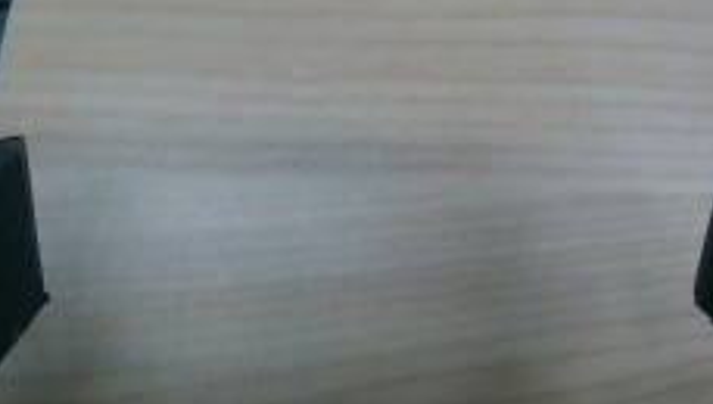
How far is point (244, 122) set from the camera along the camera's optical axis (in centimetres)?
13.0

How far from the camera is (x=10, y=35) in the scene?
131 mm

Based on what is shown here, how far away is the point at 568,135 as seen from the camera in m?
0.137

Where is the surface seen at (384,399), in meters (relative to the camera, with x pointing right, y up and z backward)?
(0.004, -0.032, -0.113)

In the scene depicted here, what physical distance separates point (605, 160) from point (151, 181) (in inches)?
3.46

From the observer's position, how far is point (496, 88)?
140 mm

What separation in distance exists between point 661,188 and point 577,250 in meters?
0.023

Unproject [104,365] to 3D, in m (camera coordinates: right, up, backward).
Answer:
(-0.041, -0.026, -0.109)

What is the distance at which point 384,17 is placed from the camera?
0.146 m

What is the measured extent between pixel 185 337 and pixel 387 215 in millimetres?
42

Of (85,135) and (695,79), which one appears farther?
(695,79)

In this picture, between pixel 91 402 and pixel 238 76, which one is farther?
pixel 238 76

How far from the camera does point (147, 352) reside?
111 mm

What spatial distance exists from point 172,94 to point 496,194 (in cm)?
6.6

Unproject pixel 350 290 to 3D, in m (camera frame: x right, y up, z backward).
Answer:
(-0.001, -0.015, -0.120)

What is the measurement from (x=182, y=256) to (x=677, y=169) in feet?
0.317

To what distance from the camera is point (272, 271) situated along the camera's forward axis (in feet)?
0.391

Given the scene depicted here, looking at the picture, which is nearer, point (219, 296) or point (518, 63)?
point (219, 296)

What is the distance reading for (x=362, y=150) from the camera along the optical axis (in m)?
0.131

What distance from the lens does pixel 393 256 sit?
0.123 metres

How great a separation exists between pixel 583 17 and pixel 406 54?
4.2cm
